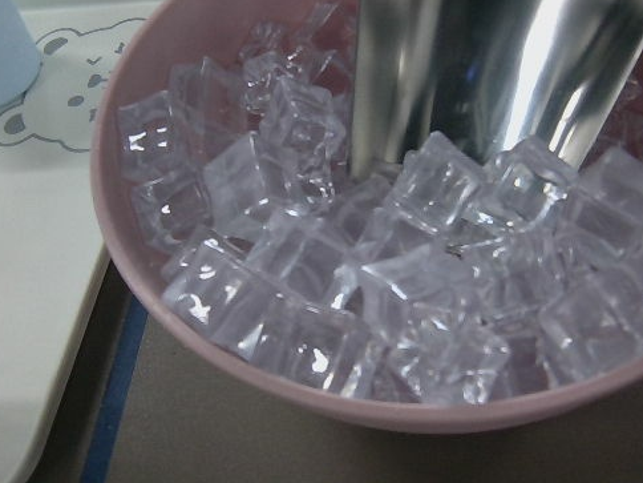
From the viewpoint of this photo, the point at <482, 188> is 181 mm away.
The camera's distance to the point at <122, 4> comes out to 387 mm.
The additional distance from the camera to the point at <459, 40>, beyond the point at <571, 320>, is 40 mm.
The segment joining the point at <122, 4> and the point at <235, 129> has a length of 208 mm.
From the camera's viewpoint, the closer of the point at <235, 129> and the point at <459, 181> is the point at <459, 181>.
